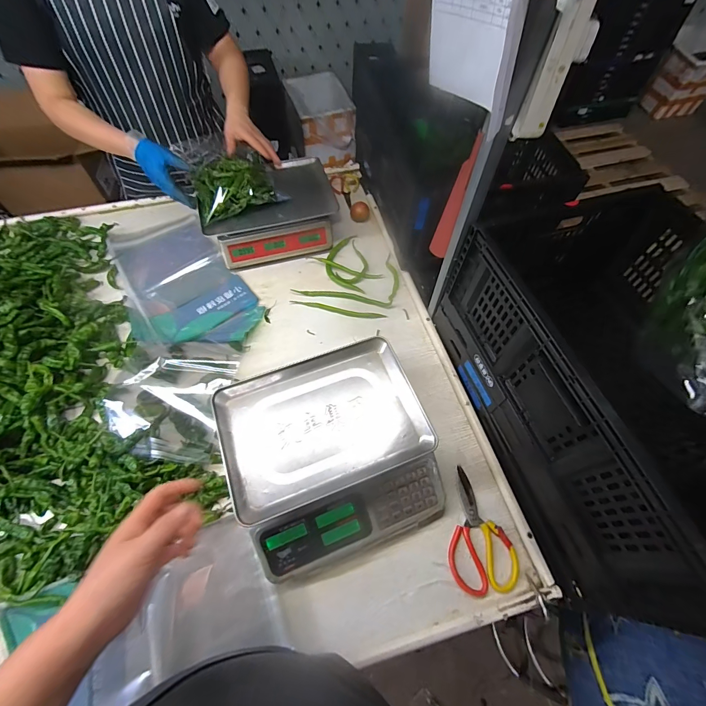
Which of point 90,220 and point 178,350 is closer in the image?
point 178,350

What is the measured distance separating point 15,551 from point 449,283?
3.095 ft

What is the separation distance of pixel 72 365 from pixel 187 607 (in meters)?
0.544

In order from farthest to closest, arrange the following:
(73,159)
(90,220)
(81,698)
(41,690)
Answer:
(73,159) → (90,220) → (81,698) → (41,690)

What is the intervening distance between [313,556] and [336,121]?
7.786ft

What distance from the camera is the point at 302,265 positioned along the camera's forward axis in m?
0.955

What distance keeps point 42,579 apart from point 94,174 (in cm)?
181.1

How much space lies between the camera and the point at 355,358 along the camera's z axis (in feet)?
2.196

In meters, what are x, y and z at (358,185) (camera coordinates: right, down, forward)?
(0.017, -0.543, 1.137)

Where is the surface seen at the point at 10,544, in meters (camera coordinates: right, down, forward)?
(-0.609, 0.341, 0.624)

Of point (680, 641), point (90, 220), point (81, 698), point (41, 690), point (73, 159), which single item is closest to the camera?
point (41, 690)

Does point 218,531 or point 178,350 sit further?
point 178,350

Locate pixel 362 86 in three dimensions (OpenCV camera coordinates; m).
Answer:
(0.027, -0.776, 1.021)

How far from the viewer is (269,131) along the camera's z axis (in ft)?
6.895

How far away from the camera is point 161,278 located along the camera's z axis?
3.072 feet

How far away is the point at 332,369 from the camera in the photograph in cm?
66.1

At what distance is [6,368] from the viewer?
714mm

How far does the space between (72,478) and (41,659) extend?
47.7 cm

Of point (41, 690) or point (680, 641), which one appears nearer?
point (41, 690)

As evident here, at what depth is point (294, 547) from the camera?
578 millimetres

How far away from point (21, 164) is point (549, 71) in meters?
2.167

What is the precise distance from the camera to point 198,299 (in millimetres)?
903

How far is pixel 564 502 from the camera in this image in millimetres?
565
